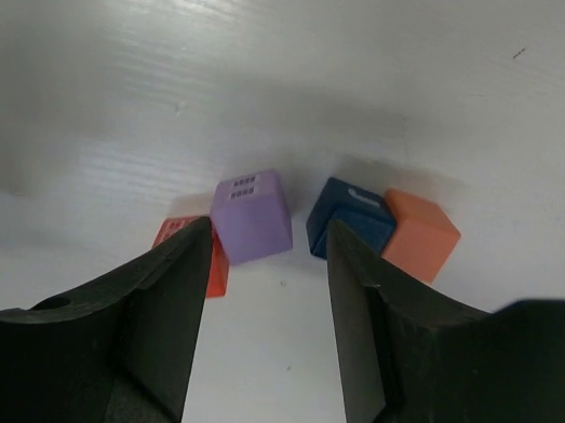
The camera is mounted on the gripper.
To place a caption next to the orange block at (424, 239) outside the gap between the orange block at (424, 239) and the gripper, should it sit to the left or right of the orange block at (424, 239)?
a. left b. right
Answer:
b.
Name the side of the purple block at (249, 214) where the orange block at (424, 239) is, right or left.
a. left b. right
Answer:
b.
